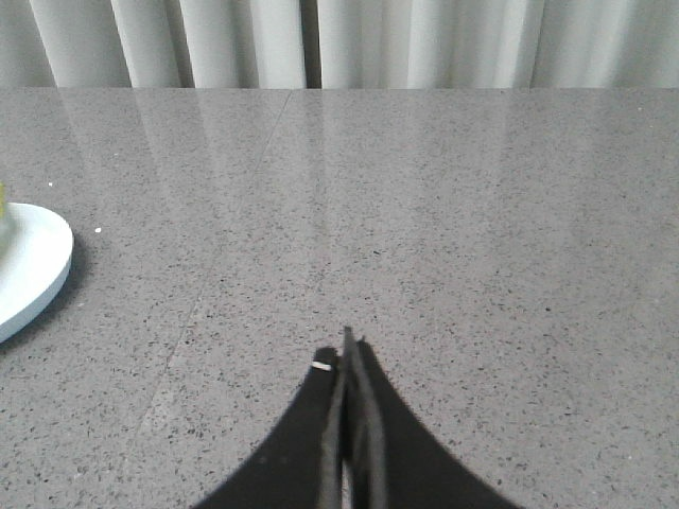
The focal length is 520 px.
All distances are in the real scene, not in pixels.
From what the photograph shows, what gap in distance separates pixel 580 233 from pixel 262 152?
316 mm

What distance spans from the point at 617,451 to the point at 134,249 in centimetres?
35.1

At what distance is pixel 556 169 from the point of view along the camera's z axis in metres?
0.501

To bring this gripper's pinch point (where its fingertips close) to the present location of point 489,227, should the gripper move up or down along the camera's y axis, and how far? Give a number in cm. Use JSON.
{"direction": "up", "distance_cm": 4.4}

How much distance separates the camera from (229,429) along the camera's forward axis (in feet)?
0.918

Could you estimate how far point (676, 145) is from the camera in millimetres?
533

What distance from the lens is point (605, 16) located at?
2.063ft

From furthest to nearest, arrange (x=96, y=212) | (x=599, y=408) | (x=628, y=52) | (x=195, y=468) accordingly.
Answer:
(x=628, y=52) → (x=96, y=212) → (x=599, y=408) → (x=195, y=468)

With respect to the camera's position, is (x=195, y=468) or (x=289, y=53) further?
(x=289, y=53)

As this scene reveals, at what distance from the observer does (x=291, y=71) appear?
2.286 feet

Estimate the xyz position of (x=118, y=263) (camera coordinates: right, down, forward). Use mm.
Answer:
(-167, 16, 402)

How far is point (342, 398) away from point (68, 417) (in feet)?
0.845

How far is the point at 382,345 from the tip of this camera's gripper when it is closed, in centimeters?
21.4

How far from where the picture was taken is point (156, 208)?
465 mm

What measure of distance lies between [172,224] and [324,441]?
39.4 cm

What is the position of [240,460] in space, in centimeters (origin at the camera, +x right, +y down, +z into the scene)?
(-4.8, 11.0, 26.5)

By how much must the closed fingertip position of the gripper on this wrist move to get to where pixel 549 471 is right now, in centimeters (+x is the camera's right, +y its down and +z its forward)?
(10.1, 8.0, 14.0)

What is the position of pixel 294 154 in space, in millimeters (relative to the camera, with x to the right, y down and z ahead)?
(-44, -92, 545)

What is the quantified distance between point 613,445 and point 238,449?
0.191 metres

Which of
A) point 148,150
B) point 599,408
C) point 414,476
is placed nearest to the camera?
point 414,476

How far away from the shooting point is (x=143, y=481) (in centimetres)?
25.8

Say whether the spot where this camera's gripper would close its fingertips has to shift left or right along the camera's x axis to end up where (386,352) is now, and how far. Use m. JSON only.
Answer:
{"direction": "right", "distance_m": 0.028}

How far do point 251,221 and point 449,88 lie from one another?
1.271ft

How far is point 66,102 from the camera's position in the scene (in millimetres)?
685

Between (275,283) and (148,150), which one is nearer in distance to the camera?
(275,283)

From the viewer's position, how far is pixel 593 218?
432mm

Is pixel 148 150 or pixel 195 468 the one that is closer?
pixel 195 468
